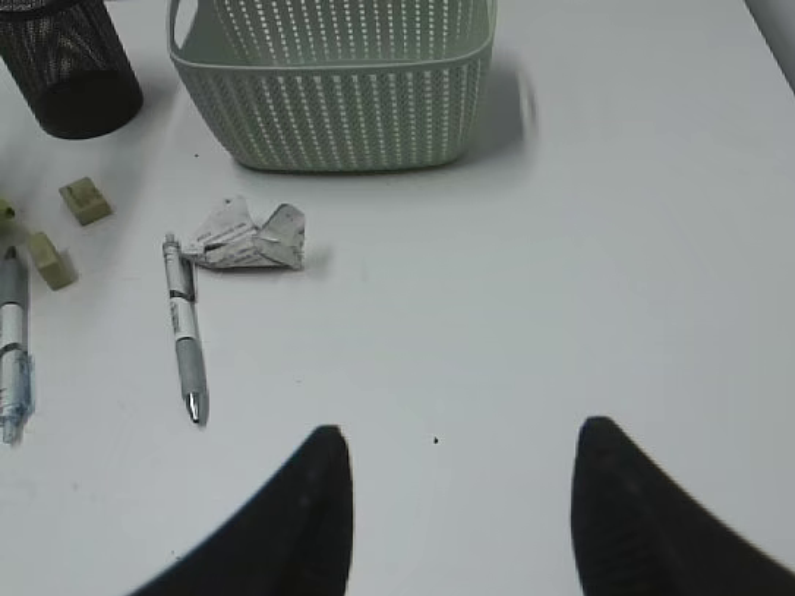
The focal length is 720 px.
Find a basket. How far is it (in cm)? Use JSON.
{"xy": [333, 81], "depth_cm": 43.2}
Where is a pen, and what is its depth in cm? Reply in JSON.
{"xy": [182, 330], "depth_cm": 41.8}
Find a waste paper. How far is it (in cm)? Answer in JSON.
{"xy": [249, 237], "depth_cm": 44.5}
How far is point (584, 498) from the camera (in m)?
0.111
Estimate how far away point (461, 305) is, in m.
0.427
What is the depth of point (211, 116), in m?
0.465
